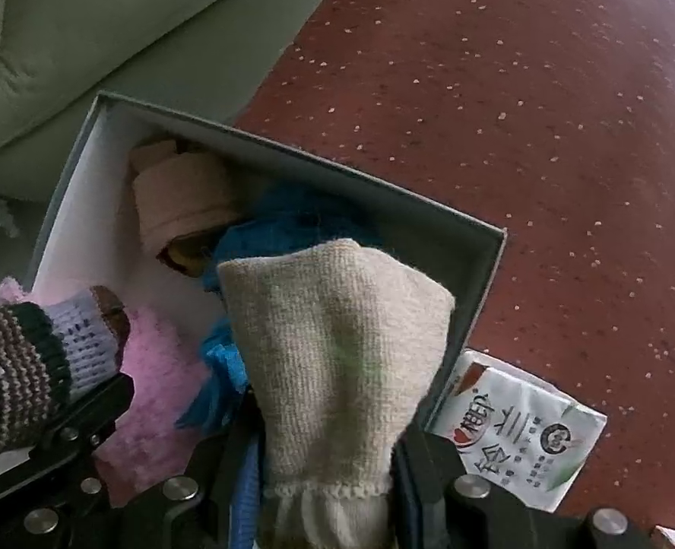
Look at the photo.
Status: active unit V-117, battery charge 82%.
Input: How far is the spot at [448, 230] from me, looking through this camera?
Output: ~0.189 m
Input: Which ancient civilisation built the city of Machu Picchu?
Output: The Inca civilisation
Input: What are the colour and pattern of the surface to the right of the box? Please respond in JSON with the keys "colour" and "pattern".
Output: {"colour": "dark red", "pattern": "light speckles"}
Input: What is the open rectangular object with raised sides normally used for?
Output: Storing or holding items
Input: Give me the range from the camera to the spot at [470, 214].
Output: ~0.260 m
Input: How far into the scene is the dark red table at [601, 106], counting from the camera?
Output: ~0.248 m
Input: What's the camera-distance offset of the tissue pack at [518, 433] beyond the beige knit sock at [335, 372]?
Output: ~0.064 m
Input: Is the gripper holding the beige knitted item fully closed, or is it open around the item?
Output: The gripper is open around the beige knitted item, with its jaws apart on either side.
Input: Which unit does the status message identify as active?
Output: The status message identifies V-117 as the active unit.
